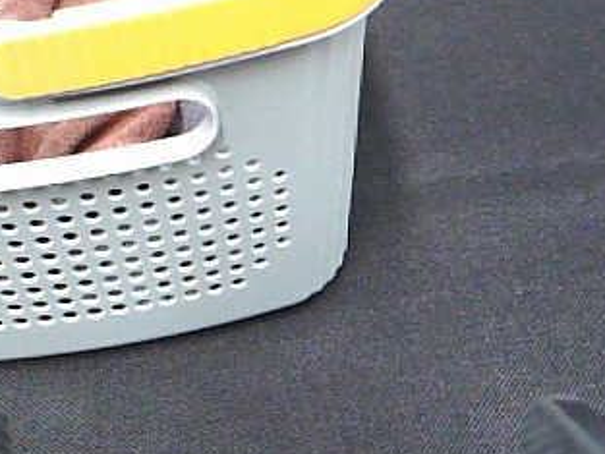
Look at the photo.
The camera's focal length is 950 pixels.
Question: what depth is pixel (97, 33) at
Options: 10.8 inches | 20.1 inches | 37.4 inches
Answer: 10.8 inches

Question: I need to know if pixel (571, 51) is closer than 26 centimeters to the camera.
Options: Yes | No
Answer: No

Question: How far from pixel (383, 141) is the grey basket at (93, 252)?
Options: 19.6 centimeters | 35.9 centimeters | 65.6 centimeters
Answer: 19.6 centimeters

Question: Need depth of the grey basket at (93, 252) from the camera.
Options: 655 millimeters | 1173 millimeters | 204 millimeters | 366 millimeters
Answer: 366 millimeters

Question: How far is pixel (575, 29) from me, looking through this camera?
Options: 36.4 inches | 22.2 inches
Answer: 22.2 inches

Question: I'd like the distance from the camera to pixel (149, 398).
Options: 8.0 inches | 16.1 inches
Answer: 16.1 inches

